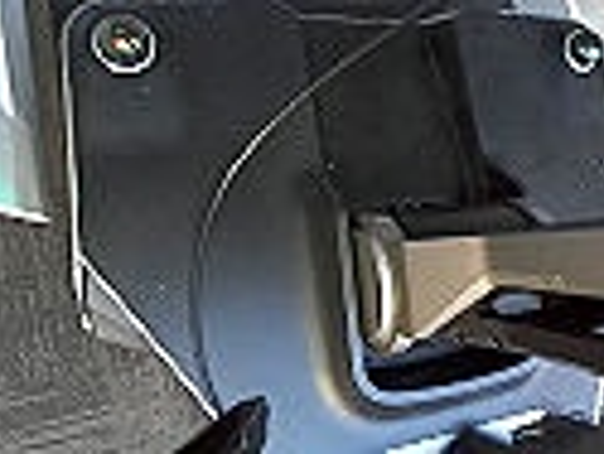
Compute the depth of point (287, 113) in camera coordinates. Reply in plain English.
Point (287, 113) sits about 448 mm away.

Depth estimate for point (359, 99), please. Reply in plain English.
Point (359, 99) sits about 513 mm away.

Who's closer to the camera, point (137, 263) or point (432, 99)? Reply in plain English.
It's point (137, 263).

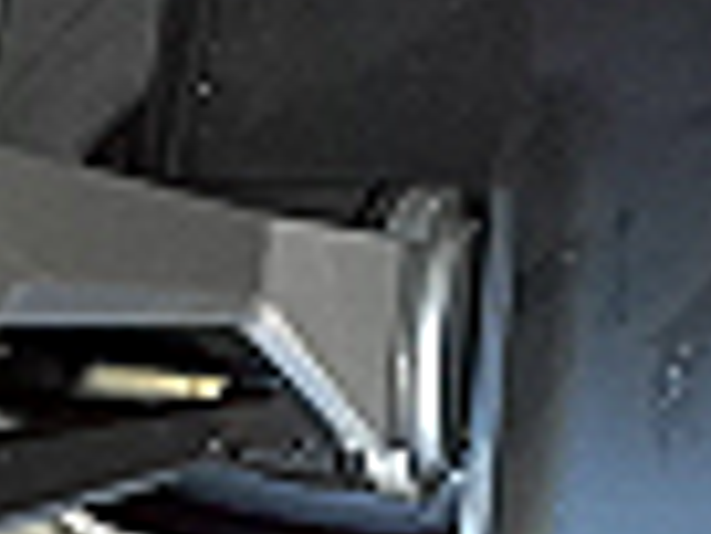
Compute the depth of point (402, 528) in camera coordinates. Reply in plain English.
Point (402, 528) sits about 438 mm away.

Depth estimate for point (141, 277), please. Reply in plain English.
Point (141, 277) sits about 202 mm away.

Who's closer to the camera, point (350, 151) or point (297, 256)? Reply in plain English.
It's point (297, 256).

